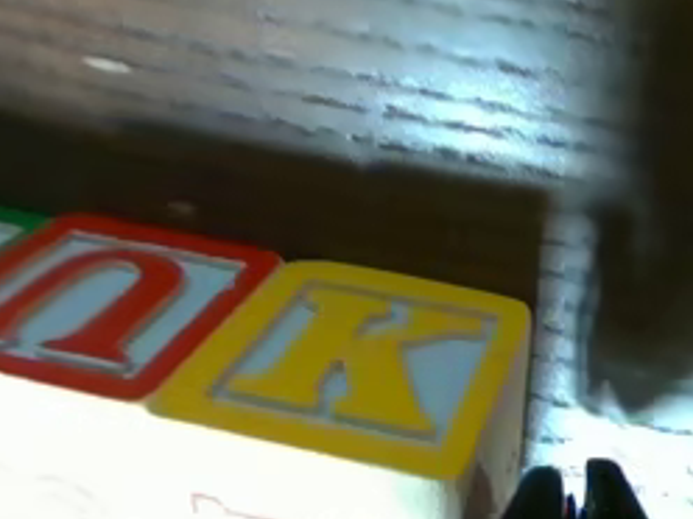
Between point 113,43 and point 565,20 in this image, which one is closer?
point 565,20

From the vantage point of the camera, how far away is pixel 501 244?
0.098 meters

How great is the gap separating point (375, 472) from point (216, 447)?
1.5cm

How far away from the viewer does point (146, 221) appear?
0.117 meters

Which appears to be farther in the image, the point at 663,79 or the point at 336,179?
the point at 336,179

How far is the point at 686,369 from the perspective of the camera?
9.5cm

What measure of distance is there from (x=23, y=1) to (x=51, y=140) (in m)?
0.017

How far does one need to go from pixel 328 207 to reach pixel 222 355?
2.1cm

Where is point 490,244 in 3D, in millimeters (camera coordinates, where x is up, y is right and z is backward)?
(2, 16, -98)

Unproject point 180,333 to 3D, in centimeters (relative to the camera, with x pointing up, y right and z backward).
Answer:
(-0.7, -1.6, -9.8)

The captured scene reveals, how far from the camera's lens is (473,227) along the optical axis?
0.322 ft

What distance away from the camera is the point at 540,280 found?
0.098 meters

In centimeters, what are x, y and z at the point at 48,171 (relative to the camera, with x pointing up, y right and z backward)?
(1.1, -3.5, -11.9)

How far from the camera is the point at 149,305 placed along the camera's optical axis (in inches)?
4.01

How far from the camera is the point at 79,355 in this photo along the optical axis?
9.6 centimetres

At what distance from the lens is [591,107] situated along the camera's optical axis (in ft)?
0.283

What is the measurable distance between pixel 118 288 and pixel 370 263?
2.7cm

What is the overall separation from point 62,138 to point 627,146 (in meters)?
0.067

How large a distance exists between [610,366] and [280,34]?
0.051 m

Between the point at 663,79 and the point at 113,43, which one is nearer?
the point at 663,79

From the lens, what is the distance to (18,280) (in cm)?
10.7
